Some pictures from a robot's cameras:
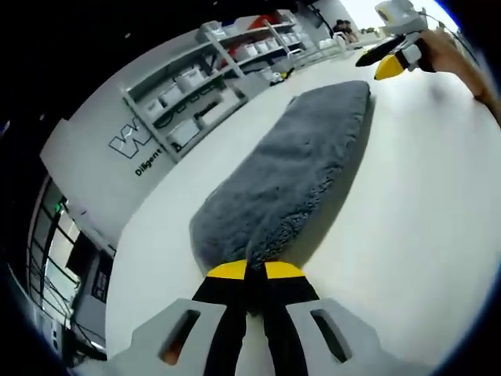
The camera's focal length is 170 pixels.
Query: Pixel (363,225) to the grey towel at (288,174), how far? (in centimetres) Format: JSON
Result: {"result_cm": 8}
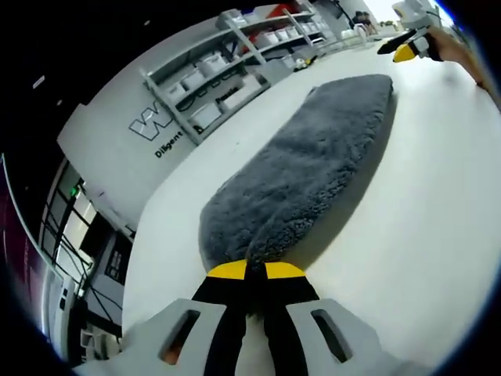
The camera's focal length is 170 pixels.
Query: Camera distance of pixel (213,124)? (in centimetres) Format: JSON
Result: {"result_cm": 206}
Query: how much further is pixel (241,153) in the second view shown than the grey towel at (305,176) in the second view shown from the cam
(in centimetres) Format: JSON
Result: {"result_cm": 21}
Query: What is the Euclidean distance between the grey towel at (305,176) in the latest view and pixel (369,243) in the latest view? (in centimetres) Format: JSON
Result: {"result_cm": 8}
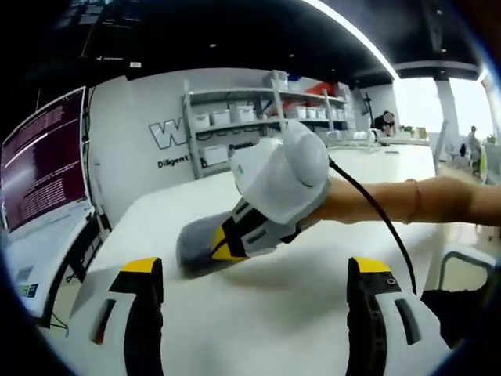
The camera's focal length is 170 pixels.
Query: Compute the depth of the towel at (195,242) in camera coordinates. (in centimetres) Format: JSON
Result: {"result_cm": 26}
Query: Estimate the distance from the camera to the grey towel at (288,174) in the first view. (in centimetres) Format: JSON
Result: {"result_cm": 15}
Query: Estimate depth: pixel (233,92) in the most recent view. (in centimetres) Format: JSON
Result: {"result_cm": 231}
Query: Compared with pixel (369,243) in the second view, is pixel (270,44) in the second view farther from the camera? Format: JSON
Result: {"result": true}
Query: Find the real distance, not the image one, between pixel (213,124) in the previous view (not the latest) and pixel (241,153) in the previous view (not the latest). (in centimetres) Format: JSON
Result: {"result_cm": 193}
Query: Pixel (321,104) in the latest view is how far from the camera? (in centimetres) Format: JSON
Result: {"result_cm": 387}
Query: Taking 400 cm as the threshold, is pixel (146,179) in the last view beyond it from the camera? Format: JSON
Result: {"result": false}
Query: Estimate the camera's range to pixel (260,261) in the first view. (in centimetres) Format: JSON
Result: {"result_cm": 11}
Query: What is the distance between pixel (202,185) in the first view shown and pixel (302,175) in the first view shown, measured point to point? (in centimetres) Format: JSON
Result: {"result_cm": 25}
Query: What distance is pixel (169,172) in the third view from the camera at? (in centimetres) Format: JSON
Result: {"result_cm": 247}
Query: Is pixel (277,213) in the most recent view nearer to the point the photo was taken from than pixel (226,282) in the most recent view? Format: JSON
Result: {"result": true}
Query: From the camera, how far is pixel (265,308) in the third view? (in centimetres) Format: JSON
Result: {"result_cm": 14}
